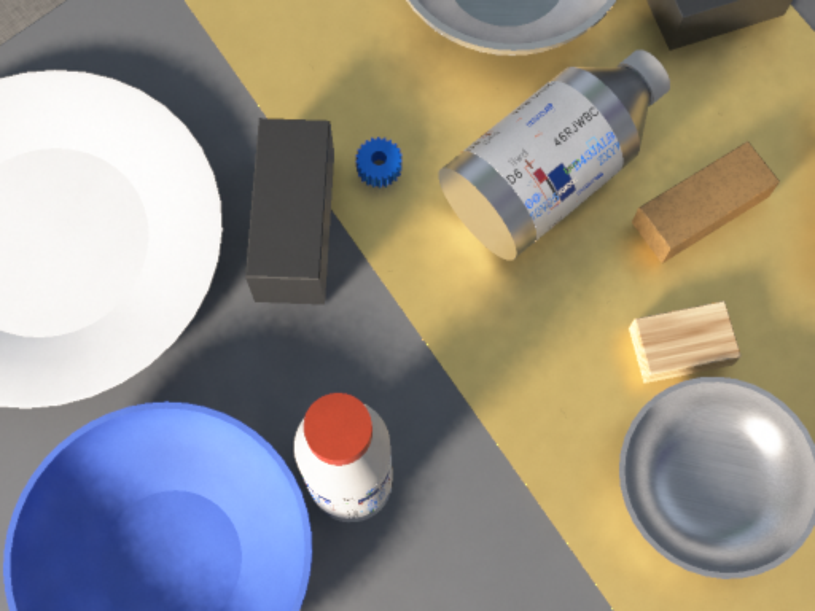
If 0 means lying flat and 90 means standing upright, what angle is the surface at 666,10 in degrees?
90°

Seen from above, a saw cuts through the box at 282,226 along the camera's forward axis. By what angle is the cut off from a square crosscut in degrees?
88°

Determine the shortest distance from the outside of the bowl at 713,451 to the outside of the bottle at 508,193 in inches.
4.2 inches

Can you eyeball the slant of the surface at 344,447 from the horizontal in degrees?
1°

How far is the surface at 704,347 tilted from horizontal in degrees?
0°

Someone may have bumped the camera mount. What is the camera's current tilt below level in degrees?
72°

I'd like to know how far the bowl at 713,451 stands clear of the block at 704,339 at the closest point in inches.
0.5 inches

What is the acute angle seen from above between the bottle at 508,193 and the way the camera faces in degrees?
49°

